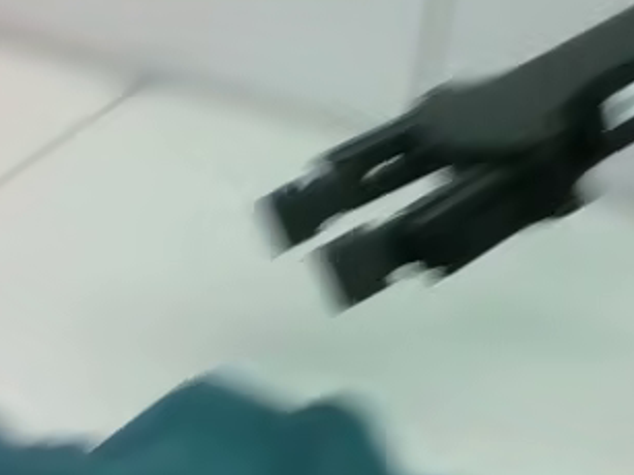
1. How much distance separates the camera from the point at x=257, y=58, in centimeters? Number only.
79.3
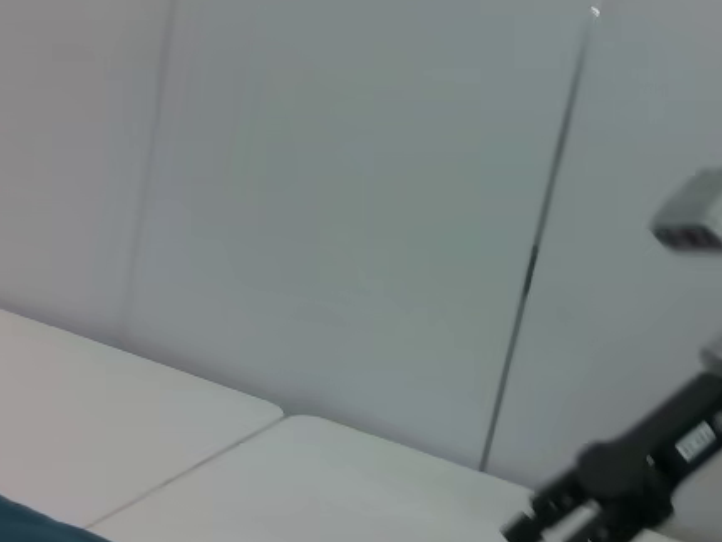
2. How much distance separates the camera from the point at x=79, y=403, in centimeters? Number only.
84.1
